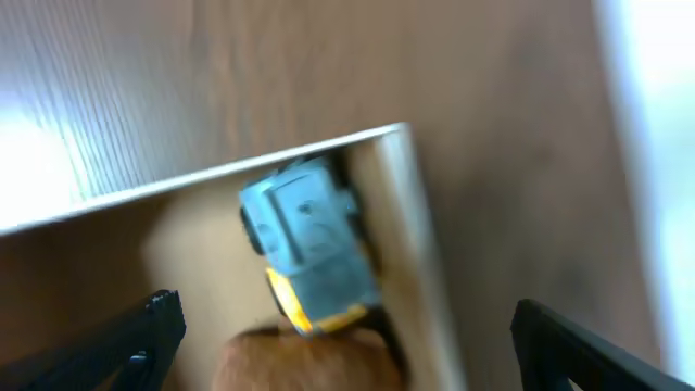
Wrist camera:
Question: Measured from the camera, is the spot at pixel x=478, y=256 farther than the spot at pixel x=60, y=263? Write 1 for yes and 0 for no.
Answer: 1

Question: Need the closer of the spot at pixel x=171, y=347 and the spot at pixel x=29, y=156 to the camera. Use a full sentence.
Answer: Measured from the camera, the closer of the spot at pixel x=171, y=347 and the spot at pixel x=29, y=156 is the spot at pixel x=171, y=347.

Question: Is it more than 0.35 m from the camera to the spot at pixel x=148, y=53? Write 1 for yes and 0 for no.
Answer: 0

